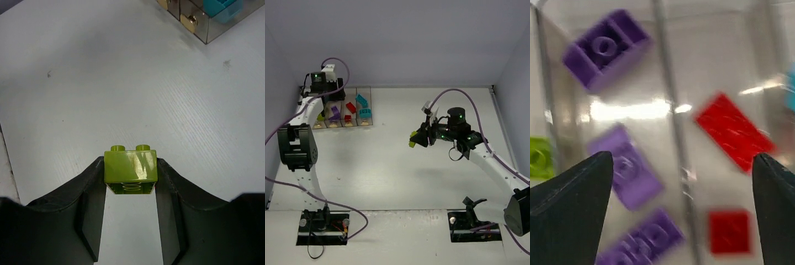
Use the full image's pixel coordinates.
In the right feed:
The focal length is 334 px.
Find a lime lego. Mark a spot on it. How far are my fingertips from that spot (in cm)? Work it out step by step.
Where the fingertips would meet: at (679, 159), depth: about 14.9 cm
Lime lego: at (532, 157), depth: about 24.1 cm
Ahead = object depth - fingertip depth = 24.1 - 14.9 = 9.2 cm
Right of the fingertips: about -11.1 cm
Down from the fingertips: about 0.9 cm
Straight-line distance = sqrt(ahead^2 + right^2 + down^2) = sqrt(9.2^2 + (-11.1)^2 + 0.9^2) = 14.4 cm
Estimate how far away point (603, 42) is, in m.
0.233
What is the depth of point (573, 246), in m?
0.103
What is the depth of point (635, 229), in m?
0.240
